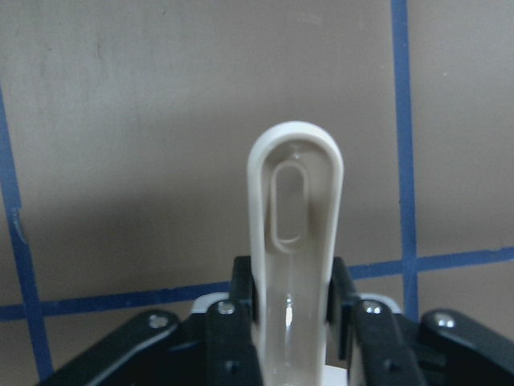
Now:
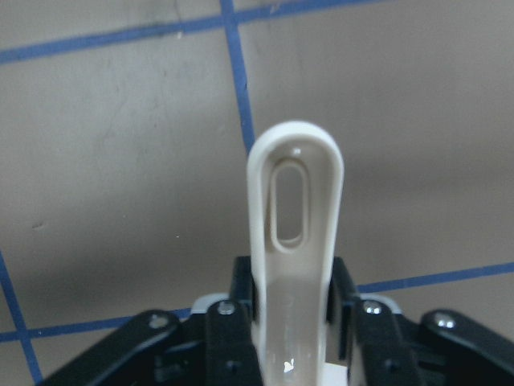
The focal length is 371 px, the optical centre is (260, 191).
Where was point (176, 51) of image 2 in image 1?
out of view
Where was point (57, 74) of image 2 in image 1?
out of view
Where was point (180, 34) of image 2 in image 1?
out of view
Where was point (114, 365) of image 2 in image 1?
on the gripper
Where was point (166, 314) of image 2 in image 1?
on the gripper
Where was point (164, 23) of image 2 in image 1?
out of view
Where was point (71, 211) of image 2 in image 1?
out of view
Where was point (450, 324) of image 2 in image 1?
on the gripper
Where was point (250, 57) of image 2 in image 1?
out of view
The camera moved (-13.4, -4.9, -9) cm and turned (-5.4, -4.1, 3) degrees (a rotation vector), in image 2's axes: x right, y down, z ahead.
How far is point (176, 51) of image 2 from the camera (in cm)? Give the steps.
In image 1: out of view, so can't triangulate
Depth by eye ≈ 29.3 cm
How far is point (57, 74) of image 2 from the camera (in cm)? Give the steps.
In image 1: out of view, so can't triangulate
Depth by eye ≈ 29.7 cm
